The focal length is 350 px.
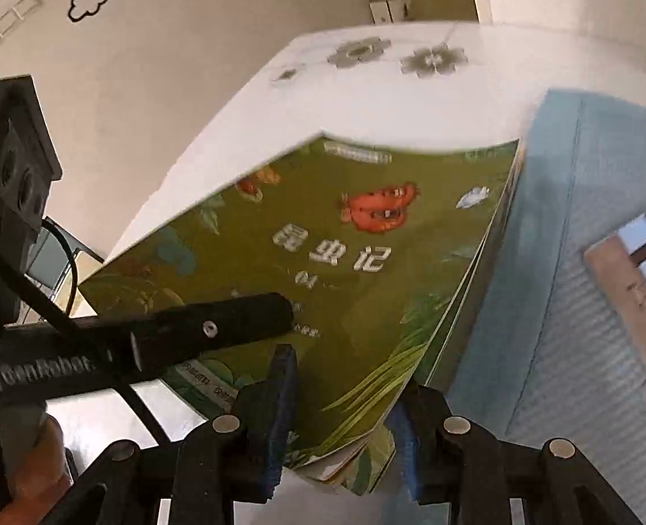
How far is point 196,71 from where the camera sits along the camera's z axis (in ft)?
3.858

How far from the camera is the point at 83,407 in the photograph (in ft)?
0.869

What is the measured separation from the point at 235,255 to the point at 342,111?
232mm

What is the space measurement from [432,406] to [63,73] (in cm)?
127.9

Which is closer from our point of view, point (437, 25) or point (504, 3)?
point (504, 3)

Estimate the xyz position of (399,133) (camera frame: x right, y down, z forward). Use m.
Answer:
(0.064, -0.110, 0.283)

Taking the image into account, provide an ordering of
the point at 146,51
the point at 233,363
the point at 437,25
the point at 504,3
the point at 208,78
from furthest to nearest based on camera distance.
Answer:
the point at 208,78, the point at 146,51, the point at 437,25, the point at 504,3, the point at 233,363

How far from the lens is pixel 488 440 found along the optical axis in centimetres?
6.7

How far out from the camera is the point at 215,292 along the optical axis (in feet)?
0.500

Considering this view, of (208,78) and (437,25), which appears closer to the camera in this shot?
(437,25)

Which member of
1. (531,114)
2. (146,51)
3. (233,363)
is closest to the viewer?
(233,363)

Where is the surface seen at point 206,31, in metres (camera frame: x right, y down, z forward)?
(-0.472, -0.919, 1.138)

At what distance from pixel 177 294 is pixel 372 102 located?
0.272 m

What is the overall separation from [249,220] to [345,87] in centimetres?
25.4

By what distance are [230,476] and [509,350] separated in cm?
14.4

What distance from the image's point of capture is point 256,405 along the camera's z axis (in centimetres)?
8.7

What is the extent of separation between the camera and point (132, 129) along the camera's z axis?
1.060m

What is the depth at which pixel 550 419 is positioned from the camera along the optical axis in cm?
12.8

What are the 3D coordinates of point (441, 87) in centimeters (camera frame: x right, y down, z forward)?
(11.4, -17.0, 30.0)

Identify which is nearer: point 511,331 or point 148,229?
point 511,331

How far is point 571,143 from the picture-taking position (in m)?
0.202

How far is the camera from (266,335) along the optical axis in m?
0.134

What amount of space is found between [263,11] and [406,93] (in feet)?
4.728
